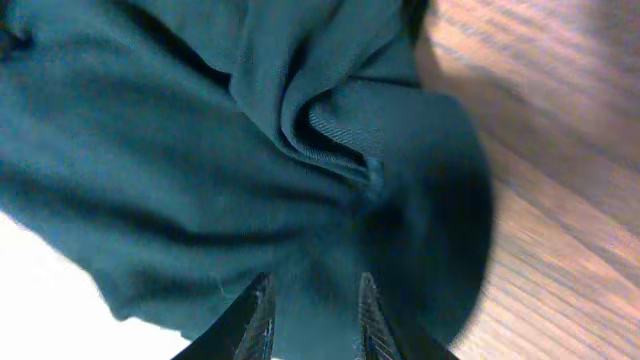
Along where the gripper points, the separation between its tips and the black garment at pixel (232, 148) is 8.9 centimetres.
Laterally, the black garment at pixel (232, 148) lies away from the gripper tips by 4.5 centimetres left.
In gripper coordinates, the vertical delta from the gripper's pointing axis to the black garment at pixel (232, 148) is 1.5 centimetres up.
